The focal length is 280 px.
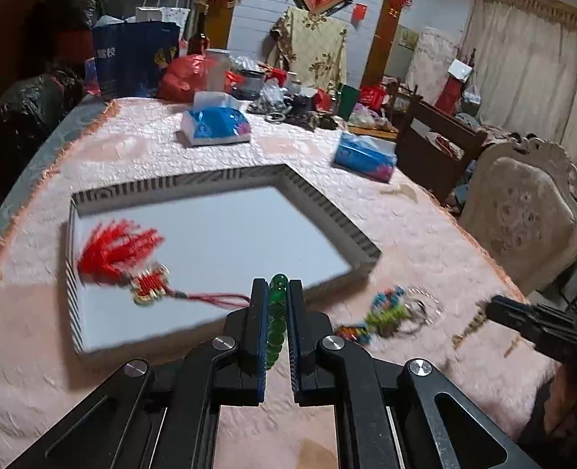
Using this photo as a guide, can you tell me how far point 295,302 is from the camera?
10.3 cm

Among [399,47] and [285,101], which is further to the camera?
[399,47]

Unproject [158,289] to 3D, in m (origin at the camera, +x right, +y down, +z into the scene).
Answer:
(-0.128, 0.055, 0.256)

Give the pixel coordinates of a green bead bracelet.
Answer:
(277, 321)

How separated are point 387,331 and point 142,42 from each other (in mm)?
945

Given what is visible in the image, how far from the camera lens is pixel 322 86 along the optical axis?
2.879 metres

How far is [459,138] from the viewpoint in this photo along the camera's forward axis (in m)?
0.866

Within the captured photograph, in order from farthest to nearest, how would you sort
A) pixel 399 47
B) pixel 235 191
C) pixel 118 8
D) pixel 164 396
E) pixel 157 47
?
pixel 399 47 → pixel 118 8 → pixel 157 47 → pixel 235 191 → pixel 164 396

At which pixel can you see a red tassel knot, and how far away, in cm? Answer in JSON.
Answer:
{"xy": [126, 259], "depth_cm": 27.4}

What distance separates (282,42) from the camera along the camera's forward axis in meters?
2.391

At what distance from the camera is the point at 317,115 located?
2.528 feet

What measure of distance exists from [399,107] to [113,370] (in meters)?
3.703

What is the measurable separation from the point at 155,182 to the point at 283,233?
0.186 m

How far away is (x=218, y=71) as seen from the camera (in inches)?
26.88

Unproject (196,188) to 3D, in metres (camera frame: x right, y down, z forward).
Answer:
(-0.131, -0.065, 0.389)

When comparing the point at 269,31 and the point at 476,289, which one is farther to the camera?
the point at 269,31

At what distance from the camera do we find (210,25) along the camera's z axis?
209.7cm

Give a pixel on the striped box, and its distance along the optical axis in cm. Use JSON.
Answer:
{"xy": [338, 220], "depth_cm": 38.0}

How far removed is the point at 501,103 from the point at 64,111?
3840 millimetres

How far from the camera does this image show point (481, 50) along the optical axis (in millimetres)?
2355
